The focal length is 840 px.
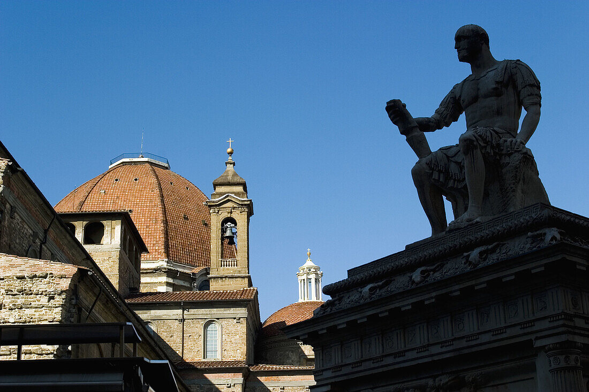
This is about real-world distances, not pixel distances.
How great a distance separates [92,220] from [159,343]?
8.46 meters

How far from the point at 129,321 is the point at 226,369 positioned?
42.1ft

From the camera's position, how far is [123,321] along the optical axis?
106 ft

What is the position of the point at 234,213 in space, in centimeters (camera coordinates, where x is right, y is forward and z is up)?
(-400, 5606, -115)

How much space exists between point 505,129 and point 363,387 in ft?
12.6

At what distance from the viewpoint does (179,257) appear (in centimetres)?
6756

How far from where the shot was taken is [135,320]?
39312 mm

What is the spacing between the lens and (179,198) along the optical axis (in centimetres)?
7350

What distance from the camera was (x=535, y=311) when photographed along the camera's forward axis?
884 cm

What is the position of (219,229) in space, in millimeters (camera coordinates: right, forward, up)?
(-4981, 55375, -2233)

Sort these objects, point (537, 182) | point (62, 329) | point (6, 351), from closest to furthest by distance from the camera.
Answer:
point (537, 182), point (62, 329), point (6, 351)

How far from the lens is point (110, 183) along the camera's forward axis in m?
73.4

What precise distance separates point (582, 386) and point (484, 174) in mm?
3232

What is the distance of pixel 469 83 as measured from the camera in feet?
37.8

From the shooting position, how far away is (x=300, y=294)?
73625 mm

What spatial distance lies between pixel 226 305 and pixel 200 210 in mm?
25354

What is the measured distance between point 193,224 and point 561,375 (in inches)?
2542

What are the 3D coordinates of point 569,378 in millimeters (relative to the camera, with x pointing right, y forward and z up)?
(2740, 8336, -1825)

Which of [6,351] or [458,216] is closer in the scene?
[458,216]

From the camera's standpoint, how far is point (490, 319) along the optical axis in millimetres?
9289

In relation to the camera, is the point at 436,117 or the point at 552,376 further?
the point at 436,117

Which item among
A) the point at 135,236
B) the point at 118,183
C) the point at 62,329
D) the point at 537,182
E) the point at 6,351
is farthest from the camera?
the point at 118,183

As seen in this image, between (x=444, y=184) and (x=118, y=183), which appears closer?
(x=444, y=184)
